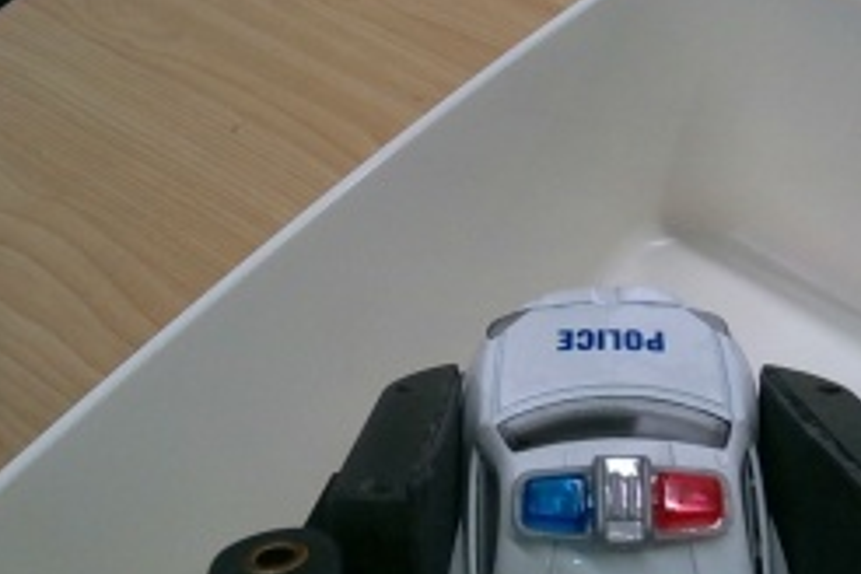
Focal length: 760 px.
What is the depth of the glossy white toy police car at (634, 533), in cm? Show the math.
Physical span ≈ 3.7 cm
Opposite edges: (463, 533), (775, 533)
Span in the image = 775 − 463 = 312 px
Depth = focal length × physical span / span in the image = 760 × 3.7 / 312 = 9.0 cm
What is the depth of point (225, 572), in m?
0.07
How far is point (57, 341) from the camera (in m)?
0.27
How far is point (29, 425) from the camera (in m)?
0.26
